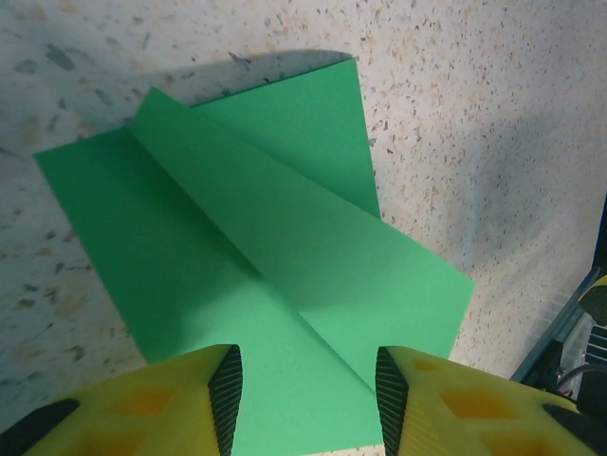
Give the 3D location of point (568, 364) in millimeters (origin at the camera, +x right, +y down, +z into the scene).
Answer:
(370, 191, 510)

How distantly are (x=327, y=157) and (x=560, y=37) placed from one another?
23.7 cm

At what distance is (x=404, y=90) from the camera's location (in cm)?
14.3

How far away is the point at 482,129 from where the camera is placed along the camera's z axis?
7.71 inches

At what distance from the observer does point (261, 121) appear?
0.100 meters

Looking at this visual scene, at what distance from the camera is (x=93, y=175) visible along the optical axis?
7.6 centimetres

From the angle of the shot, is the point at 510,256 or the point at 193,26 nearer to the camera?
the point at 193,26

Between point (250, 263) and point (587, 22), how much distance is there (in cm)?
33.9

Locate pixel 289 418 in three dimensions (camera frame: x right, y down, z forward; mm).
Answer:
(-5, 68, 130)

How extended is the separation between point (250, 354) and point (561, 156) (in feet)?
1.045

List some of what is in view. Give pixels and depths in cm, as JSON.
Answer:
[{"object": "paper", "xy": [266, 247], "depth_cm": 10.2}]

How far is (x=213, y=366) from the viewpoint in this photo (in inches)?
2.97

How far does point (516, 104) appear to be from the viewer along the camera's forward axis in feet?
0.724

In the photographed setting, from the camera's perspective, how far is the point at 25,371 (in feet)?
0.247

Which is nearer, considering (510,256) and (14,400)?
(14,400)

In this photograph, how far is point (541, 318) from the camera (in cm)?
36.6

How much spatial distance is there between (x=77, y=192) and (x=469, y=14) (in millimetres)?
175

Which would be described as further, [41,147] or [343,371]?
[343,371]
